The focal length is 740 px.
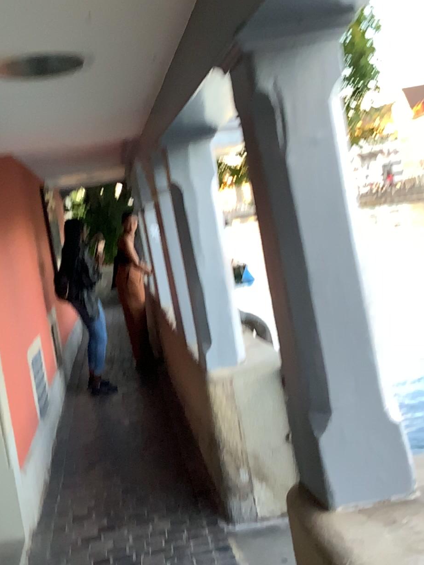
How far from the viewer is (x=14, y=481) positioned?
372 cm

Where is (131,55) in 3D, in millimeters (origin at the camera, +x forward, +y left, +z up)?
(2502, 277, 782)

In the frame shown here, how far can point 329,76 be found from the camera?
5.64ft

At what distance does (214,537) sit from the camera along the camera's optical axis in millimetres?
3454

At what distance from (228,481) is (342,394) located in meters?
2.02

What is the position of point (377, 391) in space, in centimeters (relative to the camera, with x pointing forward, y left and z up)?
(177, -39, -26)

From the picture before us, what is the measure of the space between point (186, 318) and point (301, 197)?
2591mm

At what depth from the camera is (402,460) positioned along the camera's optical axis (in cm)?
180

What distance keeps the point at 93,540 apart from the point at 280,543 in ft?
2.99

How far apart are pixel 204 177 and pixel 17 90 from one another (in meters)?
1.01

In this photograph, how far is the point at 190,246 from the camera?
357cm

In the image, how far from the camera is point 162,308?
448cm

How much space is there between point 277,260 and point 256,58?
48 centimetres

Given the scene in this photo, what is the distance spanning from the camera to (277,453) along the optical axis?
362 centimetres

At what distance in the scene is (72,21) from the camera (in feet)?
6.63

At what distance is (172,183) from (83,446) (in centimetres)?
220

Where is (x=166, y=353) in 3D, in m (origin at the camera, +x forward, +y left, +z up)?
(4.59, 0.29, -0.44)

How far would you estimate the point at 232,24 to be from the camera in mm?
1646
